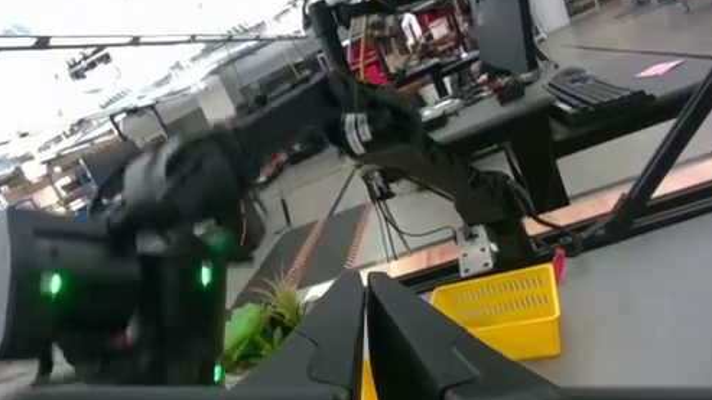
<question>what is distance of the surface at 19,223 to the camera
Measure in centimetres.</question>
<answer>22.2 cm</answer>
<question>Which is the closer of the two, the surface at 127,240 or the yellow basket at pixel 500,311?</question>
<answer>the surface at 127,240</answer>
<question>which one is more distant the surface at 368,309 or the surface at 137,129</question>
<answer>the surface at 137,129</answer>
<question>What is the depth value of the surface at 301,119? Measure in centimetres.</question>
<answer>38.0 cm</answer>
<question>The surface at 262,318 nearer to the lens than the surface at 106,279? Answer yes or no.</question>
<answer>no</answer>
